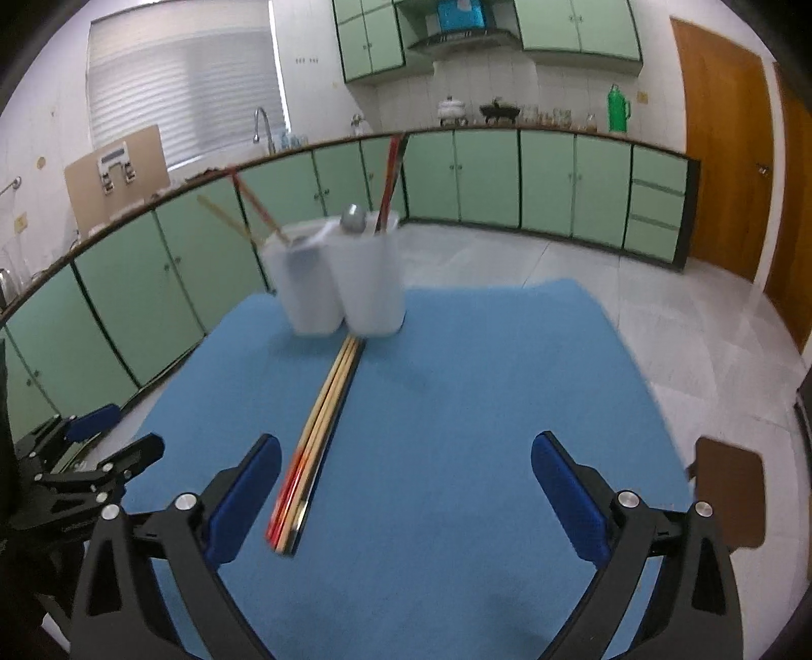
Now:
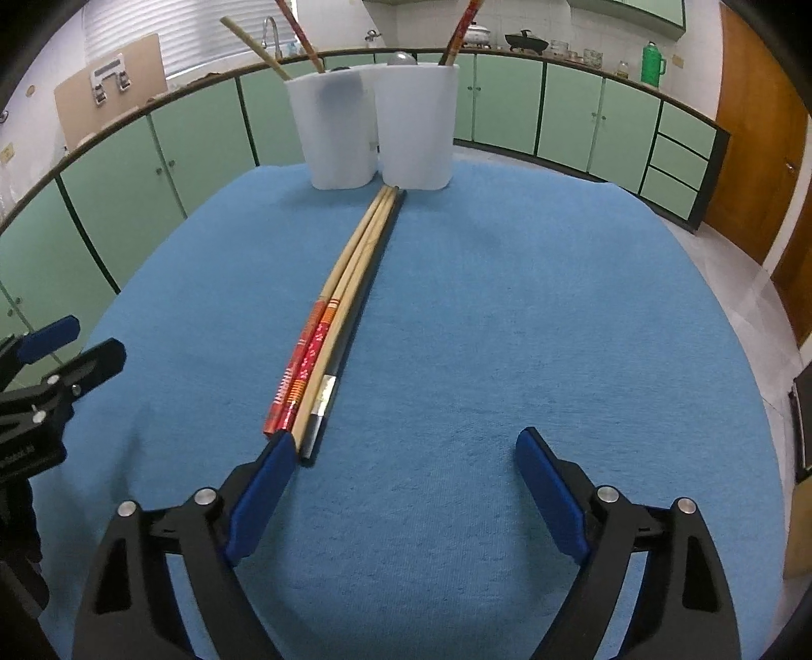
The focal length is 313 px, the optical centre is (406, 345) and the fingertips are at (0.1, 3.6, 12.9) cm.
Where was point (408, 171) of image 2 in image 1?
[365, 321]
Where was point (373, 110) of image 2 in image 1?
[331, 276]
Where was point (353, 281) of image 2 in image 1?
[319, 435]
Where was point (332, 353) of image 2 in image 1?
[304, 489]
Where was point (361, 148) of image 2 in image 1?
[327, 304]
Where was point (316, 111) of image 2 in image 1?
[288, 277]
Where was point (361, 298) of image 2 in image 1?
[324, 448]
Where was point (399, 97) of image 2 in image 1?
[347, 267]
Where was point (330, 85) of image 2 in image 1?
[295, 256]
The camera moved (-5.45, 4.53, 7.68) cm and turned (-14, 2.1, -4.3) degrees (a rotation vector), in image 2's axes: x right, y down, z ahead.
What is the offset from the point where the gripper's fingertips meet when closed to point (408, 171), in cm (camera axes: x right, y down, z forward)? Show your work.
Match in image 1: (365, 321)
Lens distortion: too large to triangulate
Depth ≈ 25.3 cm
Right of the camera ≈ 0.2 cm
Down from the camera ≈ -15.8 cm
From the fingertips = (right, down, depth) - fingertips = (0.2, -15.8, 25.3) - (0.1, 3.6, 12.9) = (0.1, -19.4, 12.4) cm
If I closed now, would that point be between the fingertips? no
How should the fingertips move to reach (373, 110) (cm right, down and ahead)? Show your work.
Match in image 1: (331, 276)
Lens distortion: too large to triangulate
Depth ≈ 21.2 cm
Right of the camera ≈ -2.8 cm
Down from the camera ≈ -20.2 cm
From the fingertips = (right, down, depth) - fingertips = (-2.8, -20.2, 21.2) - (0.1, 3.6, 12.9) = (-2.9, -23.8, 8.3) cm
If I closed now, would that point be between the fingertips? no
